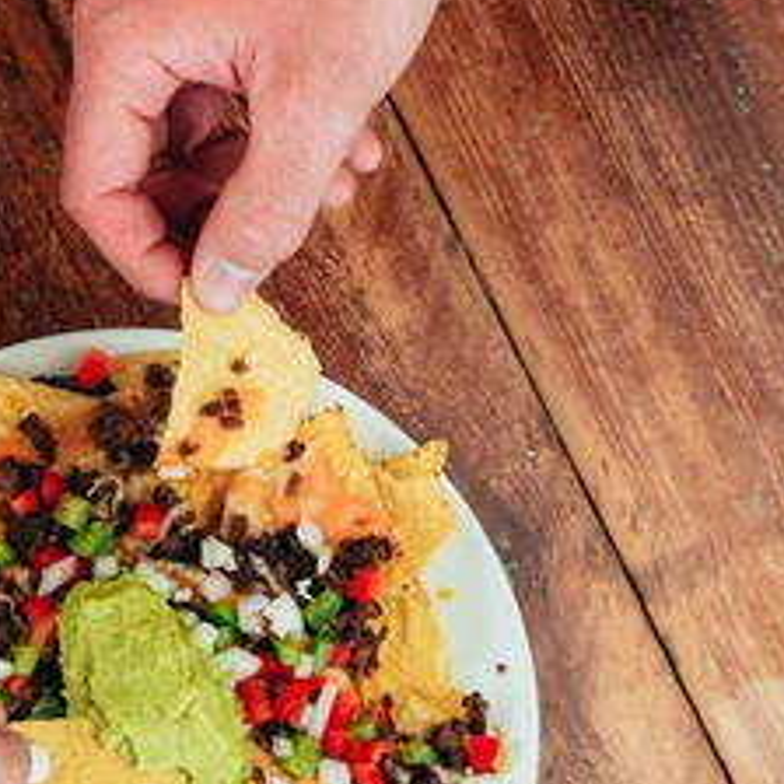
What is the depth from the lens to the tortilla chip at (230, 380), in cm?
65.8
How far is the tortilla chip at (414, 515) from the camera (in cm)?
68.3
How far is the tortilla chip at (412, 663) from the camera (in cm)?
69.0
